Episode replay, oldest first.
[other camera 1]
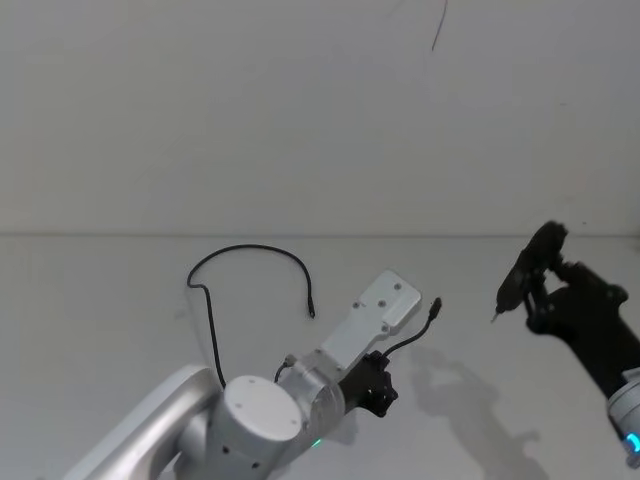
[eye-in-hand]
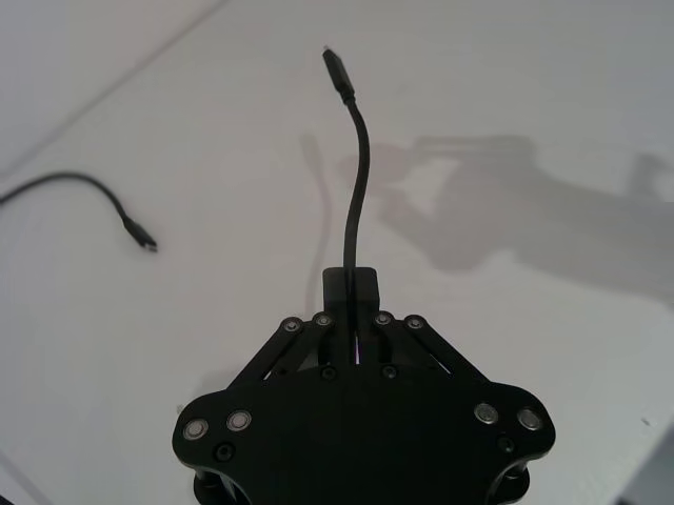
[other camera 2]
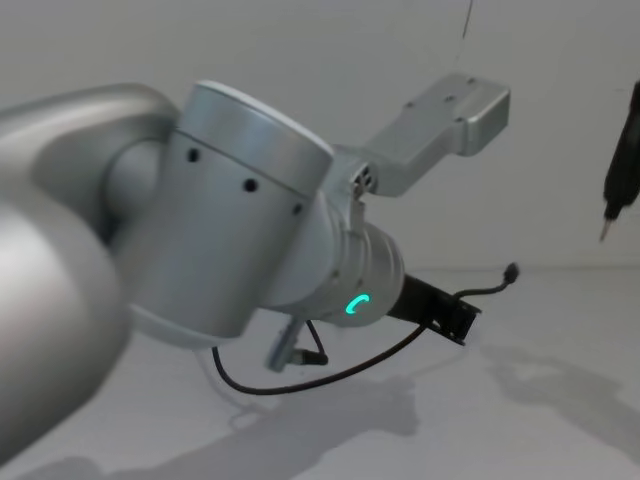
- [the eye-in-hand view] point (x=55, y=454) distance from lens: 22.1cm
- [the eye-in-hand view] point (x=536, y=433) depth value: 9.6cm
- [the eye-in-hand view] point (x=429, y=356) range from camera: 13.2cm
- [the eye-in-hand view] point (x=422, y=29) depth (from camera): 38.9cm
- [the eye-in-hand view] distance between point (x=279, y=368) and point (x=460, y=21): 38.6cm
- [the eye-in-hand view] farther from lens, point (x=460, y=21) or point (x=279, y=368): point (x=460, y=21)
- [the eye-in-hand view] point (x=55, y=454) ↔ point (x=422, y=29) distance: 43.1cm
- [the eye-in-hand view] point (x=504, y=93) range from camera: 33.6cm
